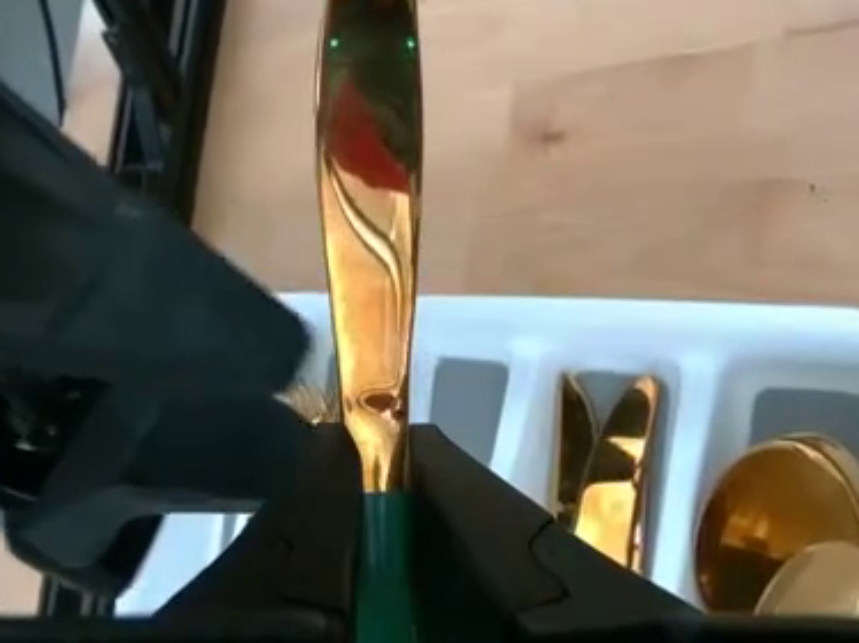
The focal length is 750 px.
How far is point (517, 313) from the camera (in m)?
0.25
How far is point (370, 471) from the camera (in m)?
0.09
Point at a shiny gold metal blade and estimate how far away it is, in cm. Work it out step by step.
Pixel: (616, 485)
Edges: (588, 468), (647, 474)
Apparent size = √((647 - 588)² + (474 - 468)²) = 59 px
Real size ≈ 1.9 cm
Distance from the camera = focal length · real size / apparent size = 750 · 1.9 / 59 = 24.2 cm
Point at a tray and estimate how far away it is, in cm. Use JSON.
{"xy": [768, 368], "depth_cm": 21.9}
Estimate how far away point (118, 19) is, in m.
0.40
